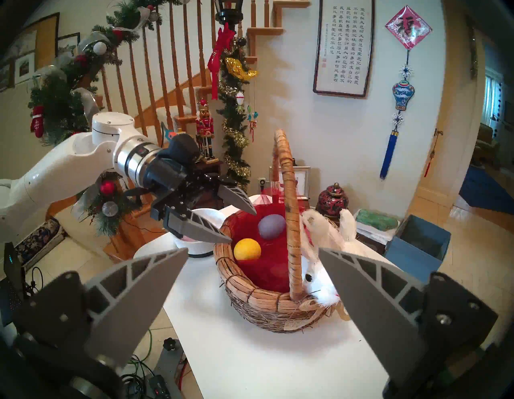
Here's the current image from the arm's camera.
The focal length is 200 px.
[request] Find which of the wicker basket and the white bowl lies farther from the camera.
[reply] the white bowl
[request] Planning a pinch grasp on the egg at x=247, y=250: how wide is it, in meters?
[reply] 0.041 m
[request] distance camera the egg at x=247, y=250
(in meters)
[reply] 0.287 m
